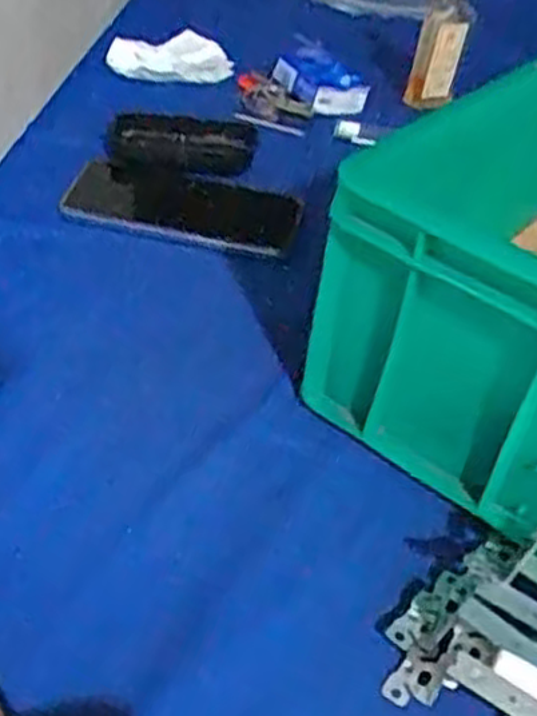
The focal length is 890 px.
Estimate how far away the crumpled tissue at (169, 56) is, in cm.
77.8
